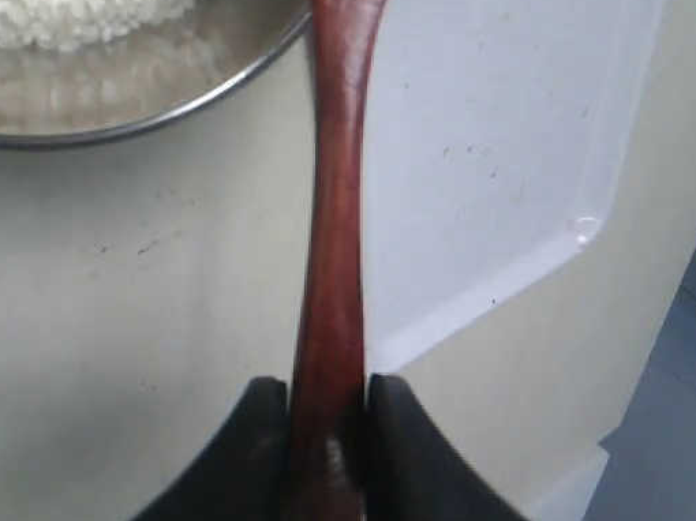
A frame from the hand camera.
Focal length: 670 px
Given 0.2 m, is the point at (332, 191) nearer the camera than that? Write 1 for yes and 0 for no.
1
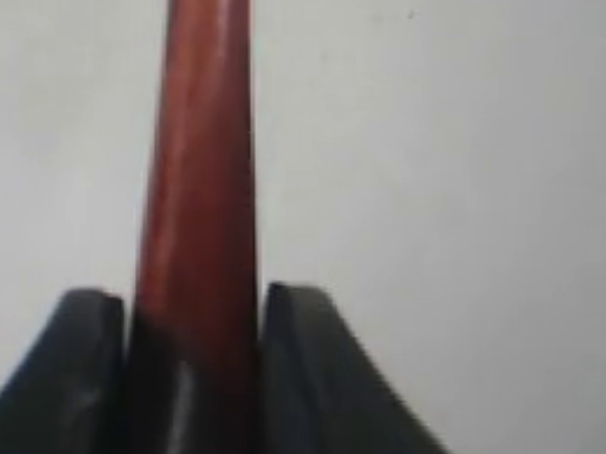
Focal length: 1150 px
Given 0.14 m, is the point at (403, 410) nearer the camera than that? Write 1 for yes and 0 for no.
1
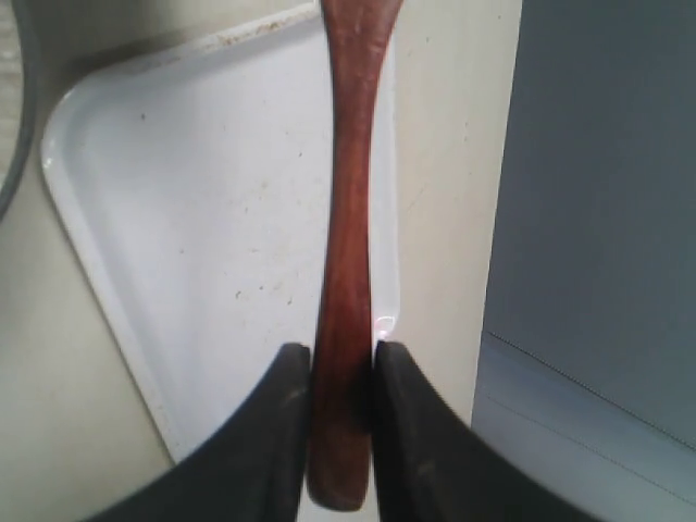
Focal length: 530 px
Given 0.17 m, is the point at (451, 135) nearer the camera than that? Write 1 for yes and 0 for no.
0
